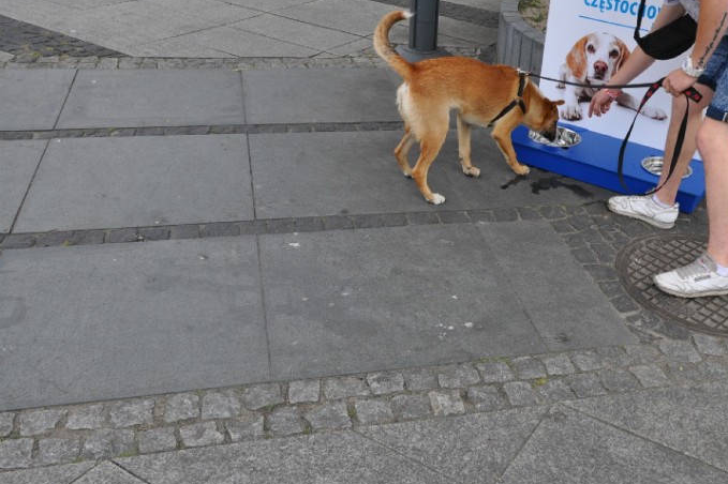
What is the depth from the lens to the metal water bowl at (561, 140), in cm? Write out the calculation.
Edges: (528, 132), (581, 140)
Real size parallel to the image plane ≈ 38.9 cm
Size in the image = √((581 - 528)² + (140 - 132)²) = 54 px
Focal length ≈ 750 px
Distance = focal length × real size / size in the image = 750 × 38.9 / 54 = 540.3 cm
